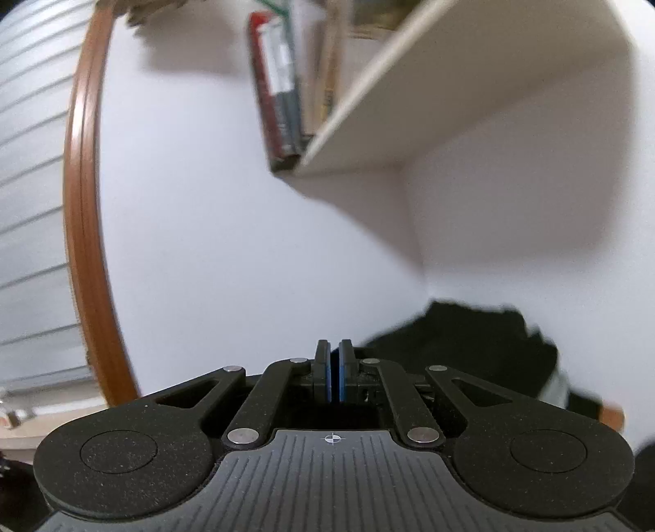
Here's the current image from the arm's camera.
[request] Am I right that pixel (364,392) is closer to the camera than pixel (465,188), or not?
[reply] yes
